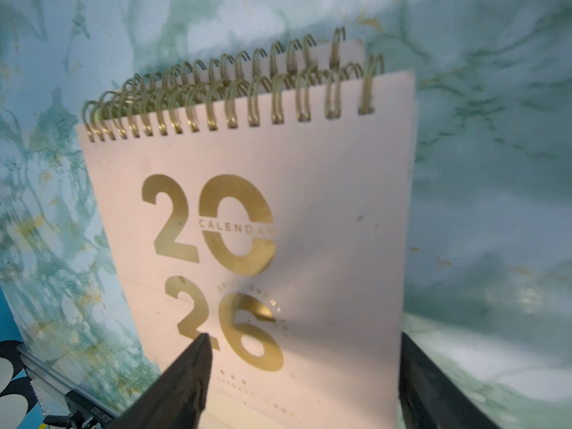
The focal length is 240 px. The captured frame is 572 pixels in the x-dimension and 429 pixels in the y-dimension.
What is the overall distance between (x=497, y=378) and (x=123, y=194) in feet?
0.604

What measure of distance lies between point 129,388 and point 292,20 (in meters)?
0.372

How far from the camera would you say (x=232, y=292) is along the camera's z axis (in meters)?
0.103

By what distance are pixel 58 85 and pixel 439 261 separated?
28.7 centimetres

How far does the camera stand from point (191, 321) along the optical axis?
0.409ft

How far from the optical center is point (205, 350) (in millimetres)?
90

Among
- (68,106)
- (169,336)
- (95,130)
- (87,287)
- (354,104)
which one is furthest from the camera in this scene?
(87,287)

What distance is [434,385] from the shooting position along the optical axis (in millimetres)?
67

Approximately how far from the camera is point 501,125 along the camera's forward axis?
7.7 cm

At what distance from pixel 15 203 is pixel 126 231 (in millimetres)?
298

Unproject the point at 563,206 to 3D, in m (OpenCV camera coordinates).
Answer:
(0.092, -0.002, 0.075)

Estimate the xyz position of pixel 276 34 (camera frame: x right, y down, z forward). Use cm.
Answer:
(-0.4, -7.5, 10.5)

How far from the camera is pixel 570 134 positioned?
0.230 feet

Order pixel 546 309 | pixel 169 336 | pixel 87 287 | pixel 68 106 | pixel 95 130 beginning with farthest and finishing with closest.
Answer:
pixel 87 287, pixel 68 106, pixel 169 336, pixel 95 130, pixel 546 309

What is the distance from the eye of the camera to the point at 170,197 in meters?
0.104

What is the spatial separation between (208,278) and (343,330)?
0.061m

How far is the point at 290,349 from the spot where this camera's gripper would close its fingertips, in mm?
3

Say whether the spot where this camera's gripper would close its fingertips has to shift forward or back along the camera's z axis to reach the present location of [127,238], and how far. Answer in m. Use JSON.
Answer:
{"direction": "forward", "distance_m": 0.035}

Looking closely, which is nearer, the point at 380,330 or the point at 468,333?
the point at 380,330

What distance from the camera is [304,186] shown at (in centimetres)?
7.3

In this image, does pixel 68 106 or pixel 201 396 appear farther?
pixel 68 106

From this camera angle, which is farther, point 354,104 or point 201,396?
point 201,396

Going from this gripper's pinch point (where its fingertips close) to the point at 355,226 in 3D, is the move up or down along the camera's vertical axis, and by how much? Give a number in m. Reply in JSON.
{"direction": "up", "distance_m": 0.046}

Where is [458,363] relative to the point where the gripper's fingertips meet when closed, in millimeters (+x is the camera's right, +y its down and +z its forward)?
(71, 12, 7)

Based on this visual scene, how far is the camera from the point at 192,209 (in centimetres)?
9.9

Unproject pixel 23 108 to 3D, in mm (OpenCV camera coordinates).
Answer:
(-245, -92, 232)

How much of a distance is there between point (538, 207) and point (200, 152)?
0.391ft
